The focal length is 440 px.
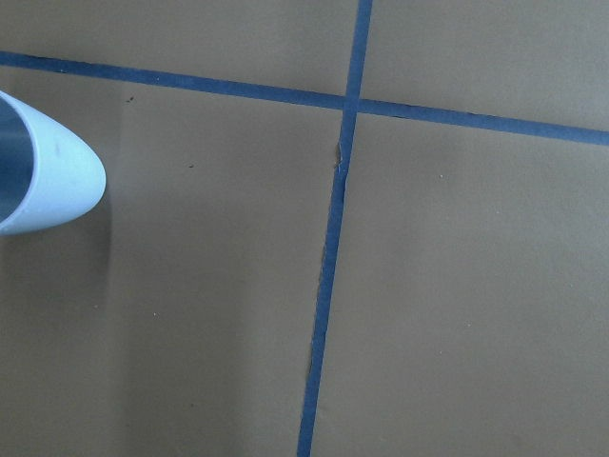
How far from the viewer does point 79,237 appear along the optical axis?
323 millimetres

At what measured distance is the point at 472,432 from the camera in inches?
13.10

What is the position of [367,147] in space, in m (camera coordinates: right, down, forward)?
(0.046, -0.059, 0.323)

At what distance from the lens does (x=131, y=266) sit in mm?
325

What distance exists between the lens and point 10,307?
1.067 feet

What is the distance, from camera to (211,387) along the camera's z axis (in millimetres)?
329

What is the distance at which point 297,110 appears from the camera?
12.64 inches

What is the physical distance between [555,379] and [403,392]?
11.5 cm

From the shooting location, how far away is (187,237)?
0.324 metres

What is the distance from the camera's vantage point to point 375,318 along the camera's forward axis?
1.078ft

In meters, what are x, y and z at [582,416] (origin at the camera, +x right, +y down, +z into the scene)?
(0.211, 0.144, 0.333)

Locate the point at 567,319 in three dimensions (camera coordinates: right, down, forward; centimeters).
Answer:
(19.7, 6.9, 33.0)

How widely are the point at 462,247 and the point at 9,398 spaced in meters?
0.358

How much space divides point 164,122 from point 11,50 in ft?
0.398

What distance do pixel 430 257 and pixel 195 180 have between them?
18.3 cm

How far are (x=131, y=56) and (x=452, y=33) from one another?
0.233 m

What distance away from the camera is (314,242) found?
0.326 meters

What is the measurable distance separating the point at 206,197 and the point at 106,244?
8.2 centimetres
